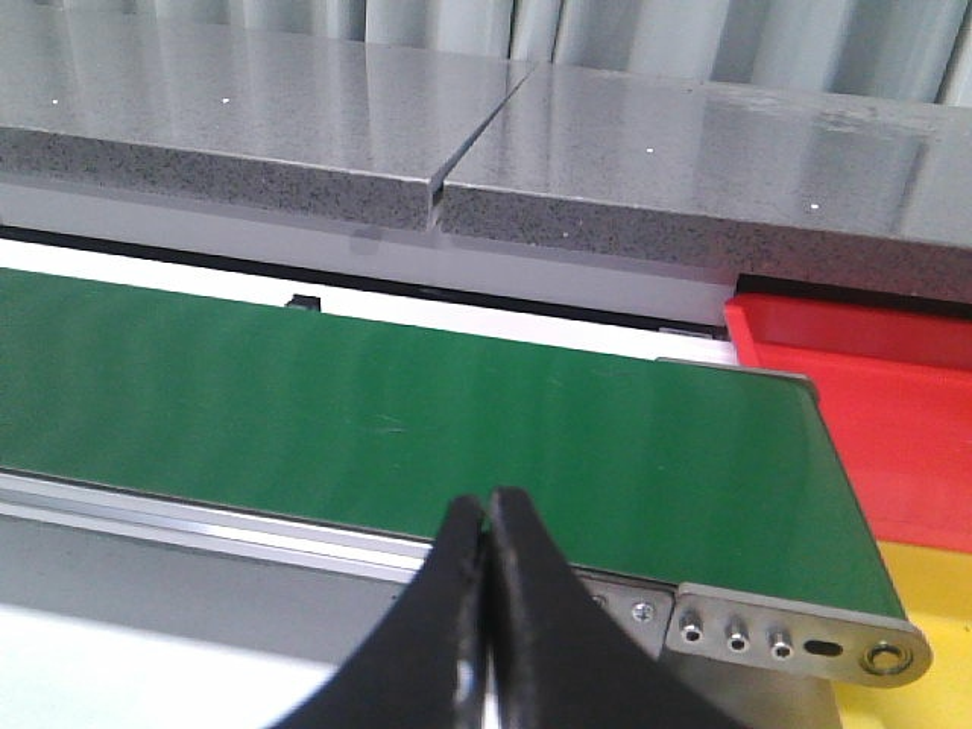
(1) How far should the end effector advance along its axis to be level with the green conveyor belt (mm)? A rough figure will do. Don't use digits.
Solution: one hundred sixty-five millimetres
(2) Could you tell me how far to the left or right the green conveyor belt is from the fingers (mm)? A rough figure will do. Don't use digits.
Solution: right: sixty-nine millimetres
